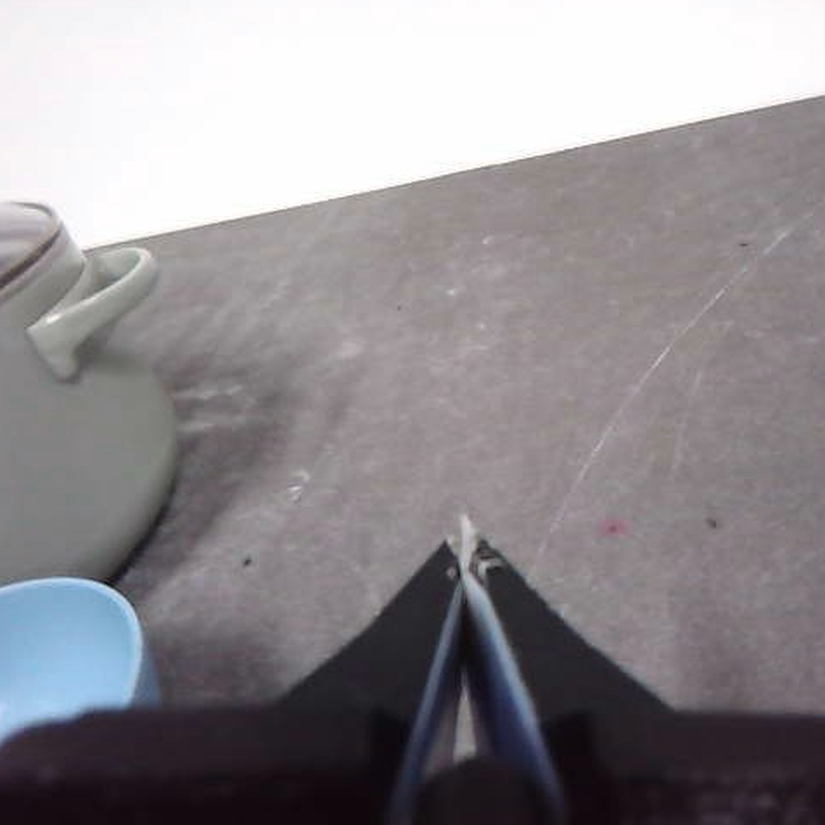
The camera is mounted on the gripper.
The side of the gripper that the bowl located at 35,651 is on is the left.
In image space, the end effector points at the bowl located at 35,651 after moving down.
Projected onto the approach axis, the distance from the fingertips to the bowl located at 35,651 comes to 11 cm.
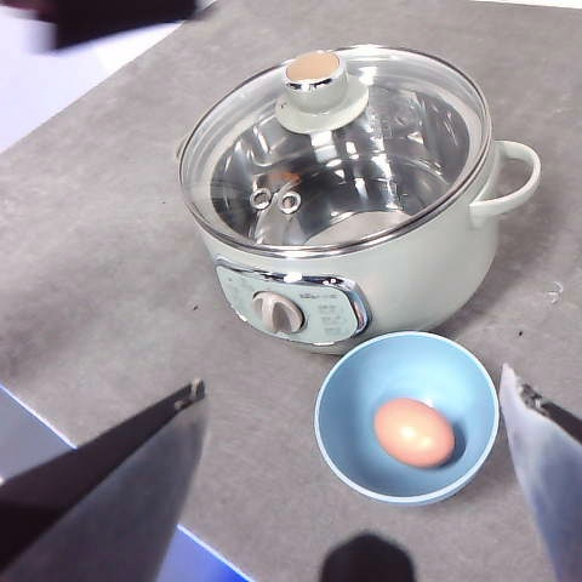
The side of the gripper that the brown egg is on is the right.
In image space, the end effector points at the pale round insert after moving up.
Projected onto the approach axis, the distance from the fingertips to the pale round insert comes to 29 cm.
